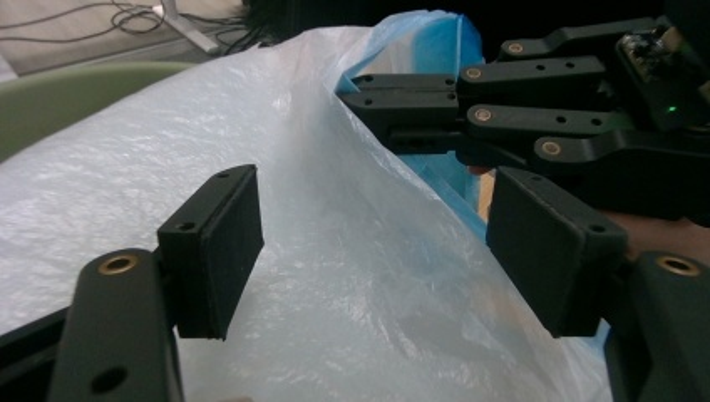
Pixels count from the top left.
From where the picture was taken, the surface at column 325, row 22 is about 155.7 cm away.
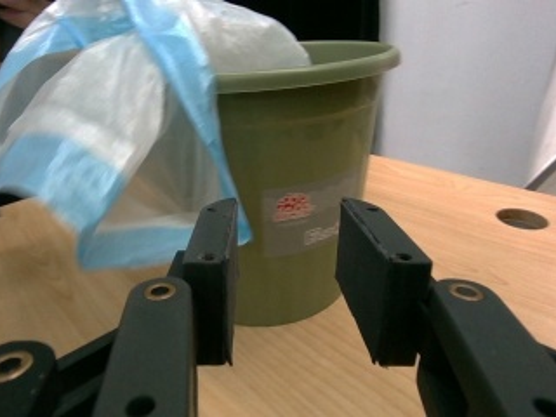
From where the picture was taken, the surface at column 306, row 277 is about 28.7 cm away.
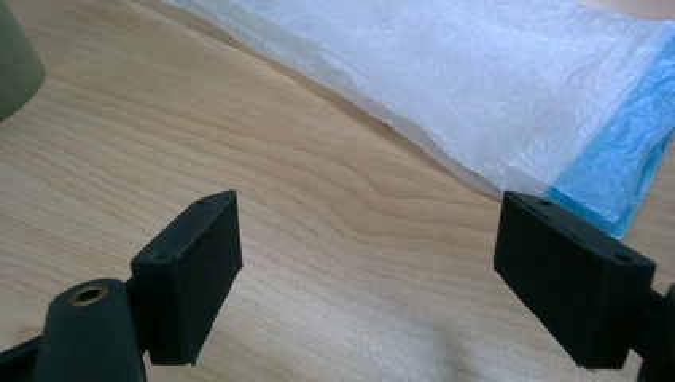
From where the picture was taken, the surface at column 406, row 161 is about 18.4 cm away.
